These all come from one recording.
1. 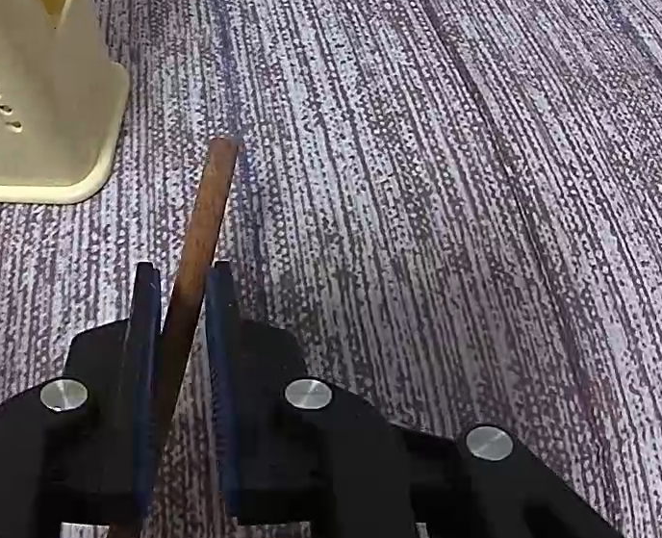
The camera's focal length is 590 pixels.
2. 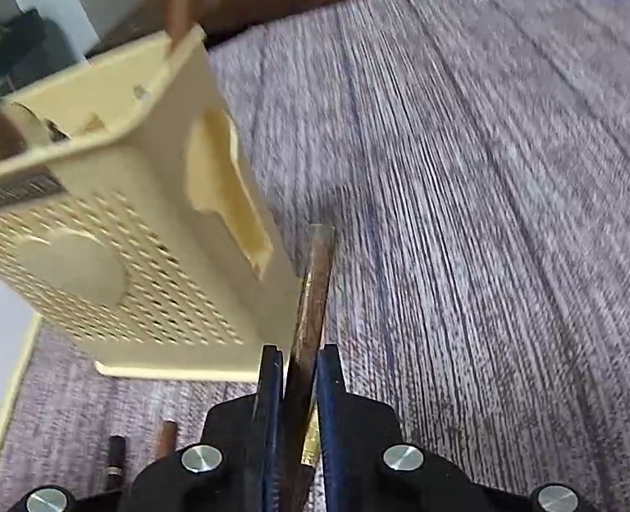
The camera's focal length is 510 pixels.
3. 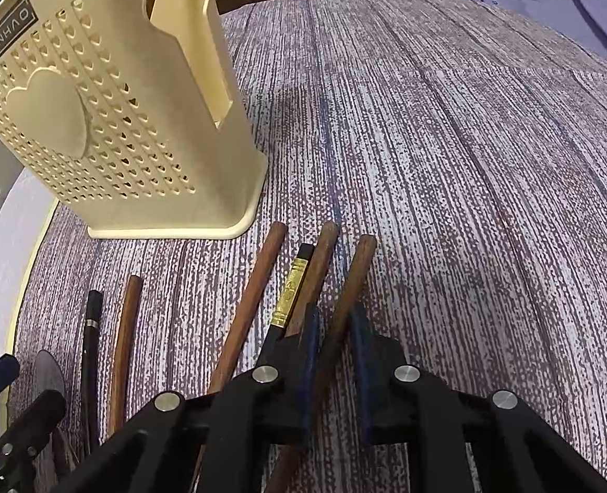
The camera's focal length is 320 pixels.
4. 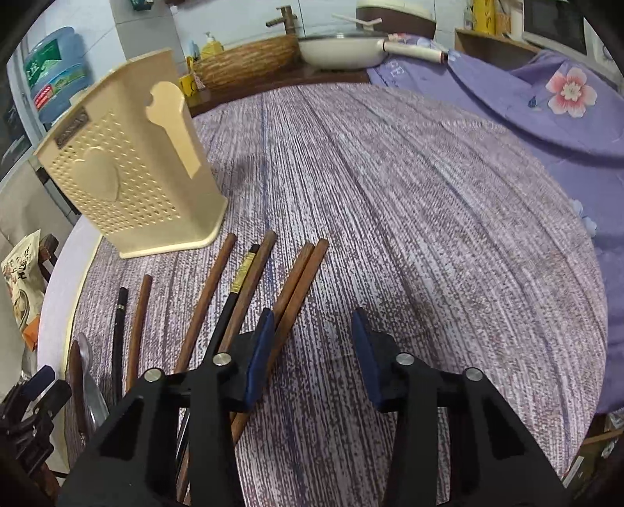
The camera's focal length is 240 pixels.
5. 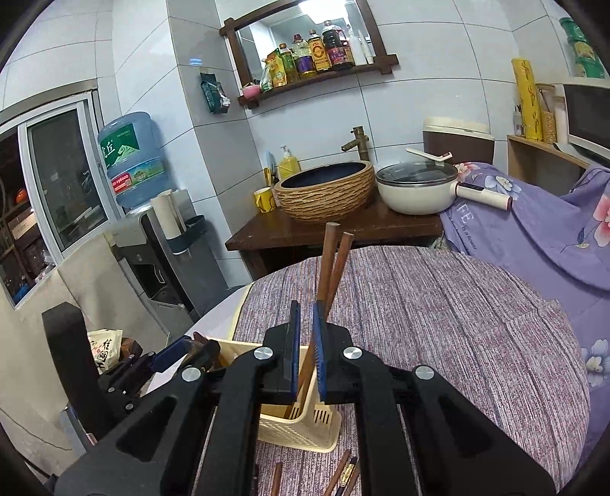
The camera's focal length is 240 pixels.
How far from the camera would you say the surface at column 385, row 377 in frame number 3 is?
0.076 m.
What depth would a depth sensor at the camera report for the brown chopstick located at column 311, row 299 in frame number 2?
0.138 m.
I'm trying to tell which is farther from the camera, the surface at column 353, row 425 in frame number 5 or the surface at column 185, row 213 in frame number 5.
The surface at column 185, row 213 in frame number 5.
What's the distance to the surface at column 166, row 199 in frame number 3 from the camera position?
0.147 m.
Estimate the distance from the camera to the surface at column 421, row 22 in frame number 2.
0.461 m.
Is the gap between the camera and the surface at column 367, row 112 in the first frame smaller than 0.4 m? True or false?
True.
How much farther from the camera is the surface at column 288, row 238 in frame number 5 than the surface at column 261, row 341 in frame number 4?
0.710 m.
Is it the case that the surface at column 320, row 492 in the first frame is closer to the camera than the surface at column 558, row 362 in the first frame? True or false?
True.
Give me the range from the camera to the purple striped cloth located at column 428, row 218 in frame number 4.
0.168 m.
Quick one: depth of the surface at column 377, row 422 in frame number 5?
0.046 m.
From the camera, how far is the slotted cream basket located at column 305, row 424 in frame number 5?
0.141 m.
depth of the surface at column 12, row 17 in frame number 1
0.117 m.
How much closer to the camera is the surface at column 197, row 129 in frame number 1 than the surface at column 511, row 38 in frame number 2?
0.200 m.
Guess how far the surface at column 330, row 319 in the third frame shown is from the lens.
0.133 m.
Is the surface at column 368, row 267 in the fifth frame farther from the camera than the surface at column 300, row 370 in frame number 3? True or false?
True.
